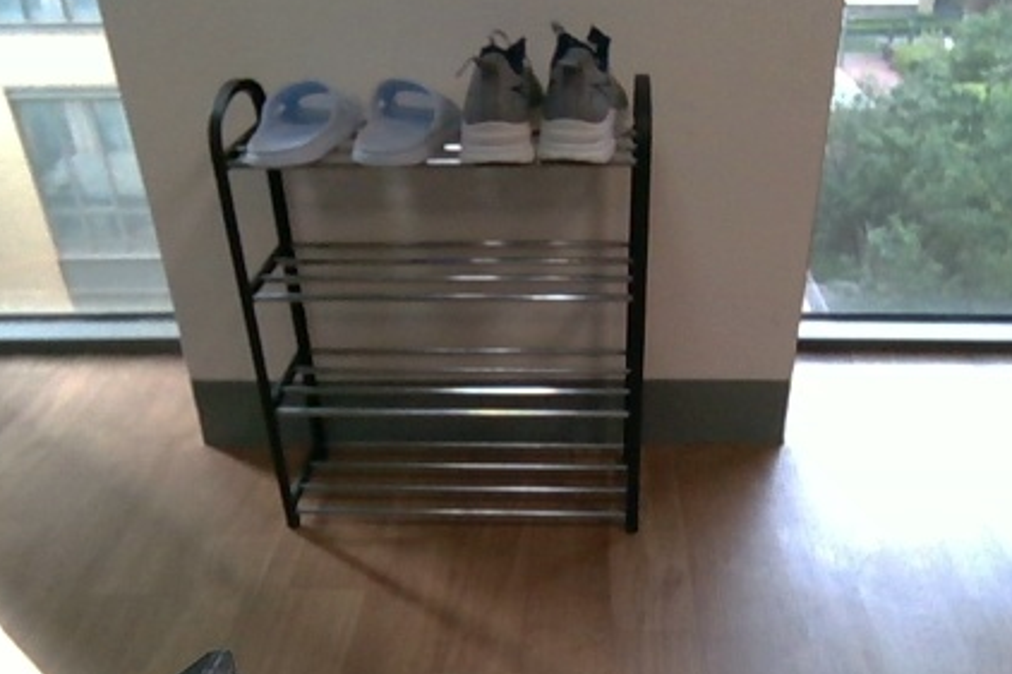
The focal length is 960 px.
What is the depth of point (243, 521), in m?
1.358
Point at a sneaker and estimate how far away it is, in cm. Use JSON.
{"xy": [588, 101], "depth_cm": 108.4}
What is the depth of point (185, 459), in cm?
149.7
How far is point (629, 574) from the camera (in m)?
1.262
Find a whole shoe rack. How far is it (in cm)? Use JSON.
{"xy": [519, 459], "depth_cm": 145.9}
